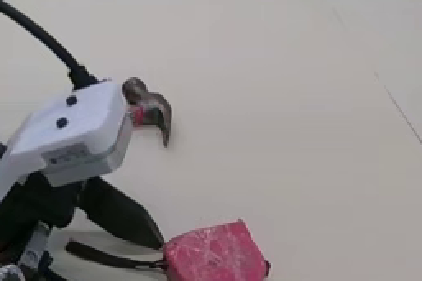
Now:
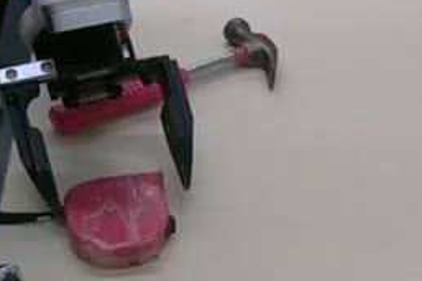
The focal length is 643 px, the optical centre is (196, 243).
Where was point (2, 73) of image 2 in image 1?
moved
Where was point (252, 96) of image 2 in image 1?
[147, 152]
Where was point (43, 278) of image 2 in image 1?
out of view
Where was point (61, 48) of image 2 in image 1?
moved
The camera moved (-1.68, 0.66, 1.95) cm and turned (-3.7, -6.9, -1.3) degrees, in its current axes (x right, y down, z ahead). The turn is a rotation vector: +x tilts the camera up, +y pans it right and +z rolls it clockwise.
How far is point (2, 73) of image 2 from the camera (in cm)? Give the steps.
Same point in image 1: it moved, so can't triangulate
Estimated depth ≈ 34.6 cm
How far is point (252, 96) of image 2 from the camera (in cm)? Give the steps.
Same point in image 1: (147, 152)
Lens distortion: small
Corrected for the turn = (147, 152) rotated by (3.7, 6.9, 1.3) degrees = (227, 109)
Disparity in x = 227 − 252 = -25 px
Pixels from centre = 227 − 196 = 31 px
Depth = (focal length × move right − pixels from centre × move ahead) ÷ disparity = (643 × (-1.68) − 31 × 1.95) ÷ (-25) = (-1080.24 − 60.45) ÷ (-25) = -1140.69 ÷ (-25) = 45.6 cm
